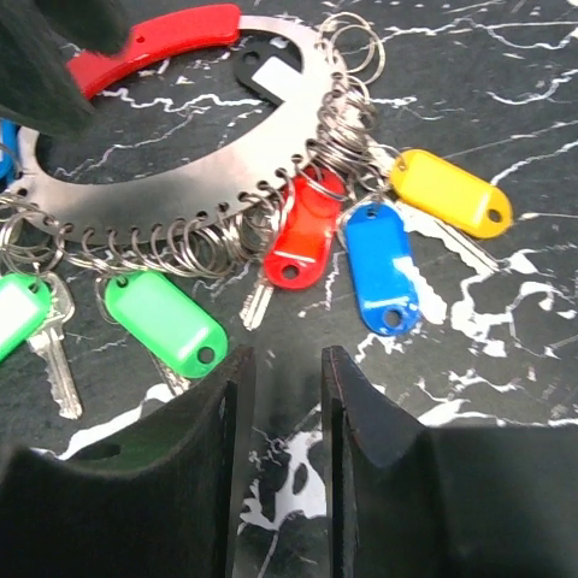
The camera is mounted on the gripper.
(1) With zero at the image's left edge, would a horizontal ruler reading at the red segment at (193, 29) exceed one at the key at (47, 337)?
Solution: yes
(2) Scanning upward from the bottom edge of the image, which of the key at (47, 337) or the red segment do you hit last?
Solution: the red segment
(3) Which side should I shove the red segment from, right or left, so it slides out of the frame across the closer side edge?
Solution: right
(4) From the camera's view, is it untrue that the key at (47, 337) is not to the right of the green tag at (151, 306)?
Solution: no
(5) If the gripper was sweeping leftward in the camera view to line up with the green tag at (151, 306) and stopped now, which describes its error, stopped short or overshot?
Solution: stopped short
